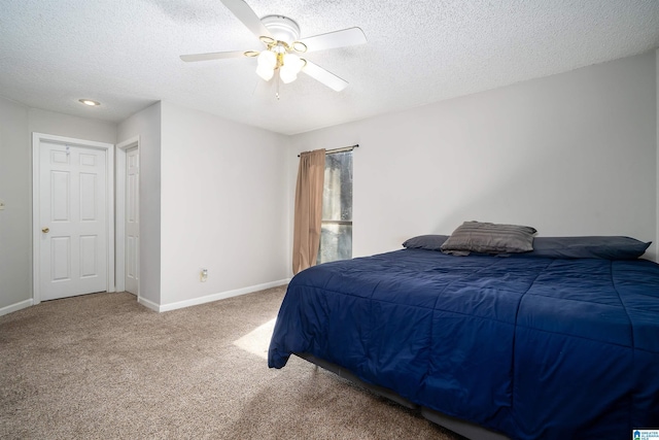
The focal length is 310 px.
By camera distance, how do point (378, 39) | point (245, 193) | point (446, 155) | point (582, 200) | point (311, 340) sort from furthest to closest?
point (245, 193), point (446, 155), point (582, 200), point (378, 39), point (311, 340)

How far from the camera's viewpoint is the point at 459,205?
326 centimetres

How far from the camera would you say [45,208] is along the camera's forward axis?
12.4 feet

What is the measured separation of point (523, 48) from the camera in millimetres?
2328

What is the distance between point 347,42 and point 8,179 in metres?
4.01

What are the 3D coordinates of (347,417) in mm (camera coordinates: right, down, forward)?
(96, 1057, 1648)

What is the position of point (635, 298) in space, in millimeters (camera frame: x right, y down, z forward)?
(1198, 306, 1205)

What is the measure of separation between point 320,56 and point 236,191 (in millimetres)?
2279

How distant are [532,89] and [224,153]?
3464mm

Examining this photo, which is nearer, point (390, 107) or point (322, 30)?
point (322, 30)

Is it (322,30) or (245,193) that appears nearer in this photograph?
(322,30)

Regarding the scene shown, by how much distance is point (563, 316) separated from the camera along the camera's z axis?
1.10 metres

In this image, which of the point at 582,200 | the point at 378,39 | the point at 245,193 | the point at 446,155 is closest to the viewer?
the point at 378,39

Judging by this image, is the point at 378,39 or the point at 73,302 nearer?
the point at 378,39

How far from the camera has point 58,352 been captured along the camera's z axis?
7.88 ft

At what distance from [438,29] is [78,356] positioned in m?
3.54

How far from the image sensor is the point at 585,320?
1.06 metres

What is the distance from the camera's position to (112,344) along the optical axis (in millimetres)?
2572

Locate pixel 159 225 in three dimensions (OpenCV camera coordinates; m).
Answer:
(-1.90, 0.06, 3.43)

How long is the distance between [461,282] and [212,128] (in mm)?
3478

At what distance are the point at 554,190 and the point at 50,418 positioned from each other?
389cm

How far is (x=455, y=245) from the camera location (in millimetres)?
2730

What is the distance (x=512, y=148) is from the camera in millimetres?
2963
